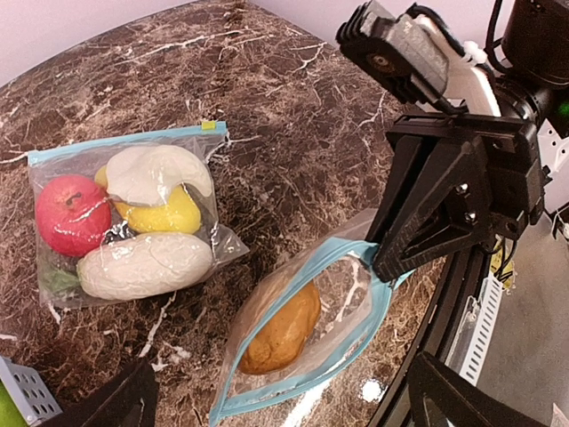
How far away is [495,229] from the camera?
0.149 m

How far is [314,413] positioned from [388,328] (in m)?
0.126

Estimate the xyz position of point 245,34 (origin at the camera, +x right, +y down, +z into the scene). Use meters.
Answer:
(-0.062, -0.359, 0.534)

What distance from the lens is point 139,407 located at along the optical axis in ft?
0.256

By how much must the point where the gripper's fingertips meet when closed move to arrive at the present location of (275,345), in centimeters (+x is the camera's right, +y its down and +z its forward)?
(-0.3, 3.2, 9.7)

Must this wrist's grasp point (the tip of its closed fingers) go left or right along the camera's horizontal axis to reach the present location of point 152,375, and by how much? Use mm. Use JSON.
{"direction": "left", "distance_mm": 46}

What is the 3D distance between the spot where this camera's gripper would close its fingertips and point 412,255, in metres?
0.095

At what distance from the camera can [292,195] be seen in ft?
1.200

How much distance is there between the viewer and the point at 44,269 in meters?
0.236

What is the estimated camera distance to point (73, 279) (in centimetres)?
24.7

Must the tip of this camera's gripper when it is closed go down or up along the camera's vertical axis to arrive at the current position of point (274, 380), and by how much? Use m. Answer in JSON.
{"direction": "down", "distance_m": 0.053}

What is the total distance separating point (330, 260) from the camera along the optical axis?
14.8 centimetres

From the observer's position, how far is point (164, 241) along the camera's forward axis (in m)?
0.236

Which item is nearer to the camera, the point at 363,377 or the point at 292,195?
the point at 363,377

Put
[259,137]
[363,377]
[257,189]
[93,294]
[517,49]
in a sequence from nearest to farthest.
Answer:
1. [517,49]
2. [93,294]
3. [363,377]
4. [257,189]
5. [259,137]

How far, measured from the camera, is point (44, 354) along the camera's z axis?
207mm

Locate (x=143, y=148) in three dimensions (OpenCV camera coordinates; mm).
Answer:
(-121, -60, 254)

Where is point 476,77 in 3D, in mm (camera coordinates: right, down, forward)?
(101, -69, 121)

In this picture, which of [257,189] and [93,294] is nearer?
[93,294]

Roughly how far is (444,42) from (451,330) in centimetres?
34.6

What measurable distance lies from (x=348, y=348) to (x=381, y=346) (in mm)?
166

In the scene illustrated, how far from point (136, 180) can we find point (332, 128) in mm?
310

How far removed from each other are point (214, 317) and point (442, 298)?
0.286 metres

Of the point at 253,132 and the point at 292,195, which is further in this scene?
the point at 253,132

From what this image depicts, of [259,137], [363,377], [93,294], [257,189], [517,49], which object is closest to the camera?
[517,49]

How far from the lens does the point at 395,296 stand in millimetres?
334

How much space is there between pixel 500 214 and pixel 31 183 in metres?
0.382
